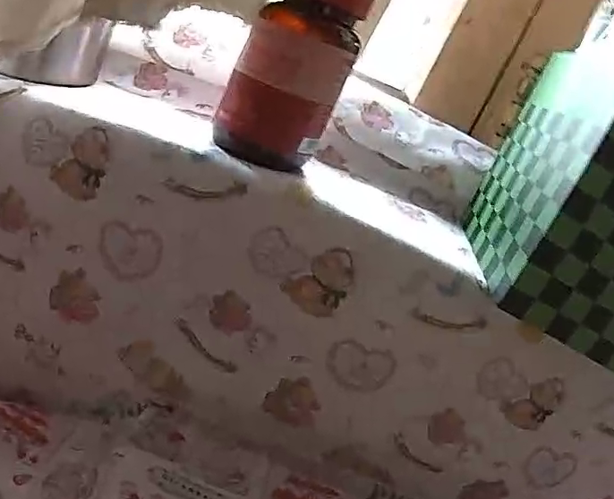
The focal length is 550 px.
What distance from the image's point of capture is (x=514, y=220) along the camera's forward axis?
0.847ft

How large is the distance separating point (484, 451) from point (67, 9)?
0.297 meters

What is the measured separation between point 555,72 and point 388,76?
0.462 feet

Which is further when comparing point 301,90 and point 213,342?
point 213,342

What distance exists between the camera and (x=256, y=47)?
25.7 centimetres

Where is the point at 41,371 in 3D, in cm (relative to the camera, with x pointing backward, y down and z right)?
(-29.4, 6.4, -15.8)

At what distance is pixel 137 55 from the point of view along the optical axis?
0.338 m

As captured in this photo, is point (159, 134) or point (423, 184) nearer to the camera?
point (159, 134)

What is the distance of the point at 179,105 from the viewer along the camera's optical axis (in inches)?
13.11

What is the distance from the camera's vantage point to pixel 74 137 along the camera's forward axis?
0.253 metres

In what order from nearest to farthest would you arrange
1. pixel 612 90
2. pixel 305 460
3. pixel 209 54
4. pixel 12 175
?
pixel 612 90 → pixel 12 175 → pixel 305 460 → pixel 209 54

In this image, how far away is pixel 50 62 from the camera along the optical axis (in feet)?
0.929

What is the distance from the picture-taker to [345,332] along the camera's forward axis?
270 mm

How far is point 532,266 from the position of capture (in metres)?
0.224

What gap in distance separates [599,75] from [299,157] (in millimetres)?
153

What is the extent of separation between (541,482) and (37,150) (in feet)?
1.110

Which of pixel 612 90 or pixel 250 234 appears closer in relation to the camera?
pixel 612 90

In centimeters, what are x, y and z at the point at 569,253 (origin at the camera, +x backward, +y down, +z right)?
(-21.9, -0.3, 11.2)

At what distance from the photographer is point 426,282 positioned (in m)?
0.257

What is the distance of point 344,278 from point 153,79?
19.4 centimetres

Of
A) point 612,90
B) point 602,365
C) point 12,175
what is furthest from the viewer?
point 12,175

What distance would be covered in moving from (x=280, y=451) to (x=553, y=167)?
20.6 centimetres

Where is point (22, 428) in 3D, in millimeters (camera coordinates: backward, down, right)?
(-259, 89, -157)
